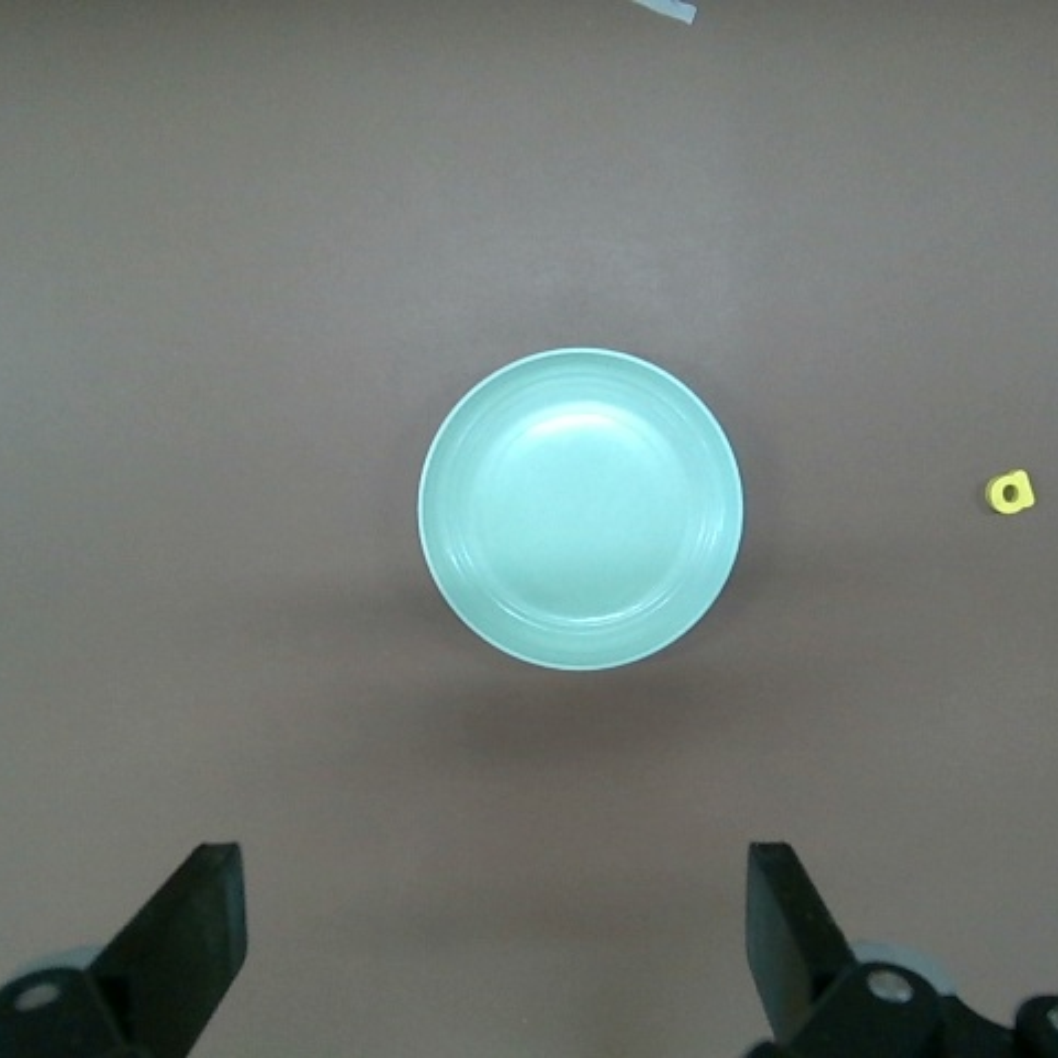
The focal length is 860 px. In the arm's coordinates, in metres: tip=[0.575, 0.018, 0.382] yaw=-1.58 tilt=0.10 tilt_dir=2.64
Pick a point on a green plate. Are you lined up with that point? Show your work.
Green plate: at (580, 505)
Spot straight below the gripper: (563, 532)
Error right in the image ≈ 0.011 m
Error up in the image ≈ 0.016 m
Image right, in the arm's axes = (cos(yaw), sin(yaw)) = (cos(-1.58), sin(-1.58)) = (-0.009, -1.000)
Image up, in the arm's axes = (-sin(yaw), cos(yaw)) = (1.000, -0.009)
Move = error right × image right + error up × image up = 0.011 × (-0.009, -1.000) + 0.016 × (1.000, -0.009) = (0.016, -0.011) m
New position = tip + move = (0.575, 0.018) + (0.016, -0.011) = (0.591, 0.007) m
Length of the move = √(0.016² + (-0.011)²) = 0.019 m
Lined up (within 0.02 m)? 0.019 < 0.02, so yes
